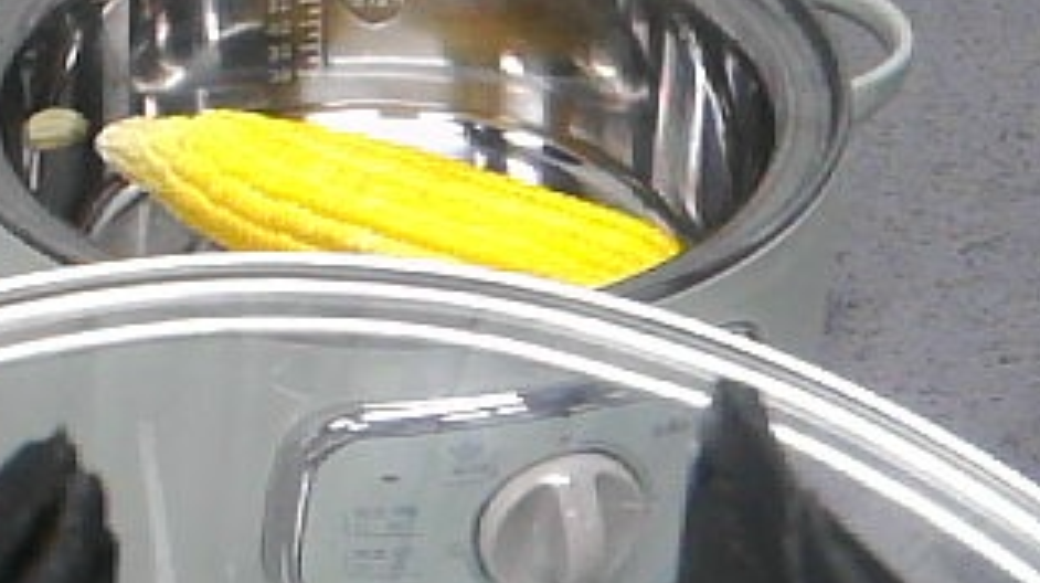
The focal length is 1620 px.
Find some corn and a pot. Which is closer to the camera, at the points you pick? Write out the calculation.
Corn: at (263, 180), depth ≈ 44.9 cm
Pot: at (518, 21), depth ≈ 51.6 cm
Comparison: 44.9 < 51.6
Closer to the camera: corn
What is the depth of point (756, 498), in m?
0.115
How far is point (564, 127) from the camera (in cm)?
51.7
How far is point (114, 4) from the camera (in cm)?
47.5
